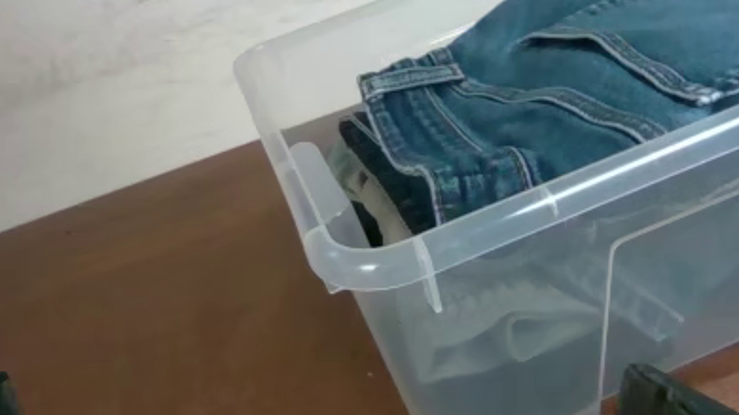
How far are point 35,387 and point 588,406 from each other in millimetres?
335

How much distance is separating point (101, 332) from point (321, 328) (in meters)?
0.17

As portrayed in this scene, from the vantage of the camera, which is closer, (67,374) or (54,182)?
(67,374)

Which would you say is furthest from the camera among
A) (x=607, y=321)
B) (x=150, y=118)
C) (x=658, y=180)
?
(x=150, y=118)

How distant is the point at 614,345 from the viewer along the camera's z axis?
0.26 m

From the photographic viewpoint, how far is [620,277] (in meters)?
0.23

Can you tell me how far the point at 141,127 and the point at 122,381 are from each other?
11.70 inches

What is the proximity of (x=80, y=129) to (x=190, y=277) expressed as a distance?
236mm

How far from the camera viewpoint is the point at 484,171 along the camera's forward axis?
0.807 ft

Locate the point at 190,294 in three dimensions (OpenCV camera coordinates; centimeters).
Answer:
(-12.8, 6.2, 43.2)

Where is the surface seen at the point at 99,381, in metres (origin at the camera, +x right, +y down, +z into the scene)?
(-0.171, 0.110, 0.379)

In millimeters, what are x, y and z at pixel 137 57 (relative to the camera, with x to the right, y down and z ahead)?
(-220, -141, 560)

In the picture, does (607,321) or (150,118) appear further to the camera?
(150,118)

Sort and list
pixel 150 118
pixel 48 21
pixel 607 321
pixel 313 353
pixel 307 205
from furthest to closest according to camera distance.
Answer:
pixel 150 118
pixel 48 21
pixel 313 353
pixel 607 321
pixel 307 205

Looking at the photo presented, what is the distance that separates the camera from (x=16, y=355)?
0.42m

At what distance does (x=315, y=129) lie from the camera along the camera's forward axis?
422mm

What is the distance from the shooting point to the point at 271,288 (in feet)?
1.36

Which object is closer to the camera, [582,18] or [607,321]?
[607,321]

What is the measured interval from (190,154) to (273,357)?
12.69 inches

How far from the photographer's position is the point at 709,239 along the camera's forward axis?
0.24 m

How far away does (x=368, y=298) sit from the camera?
0.673ft

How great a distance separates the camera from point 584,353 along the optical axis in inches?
9.92

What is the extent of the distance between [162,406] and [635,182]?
0.28m
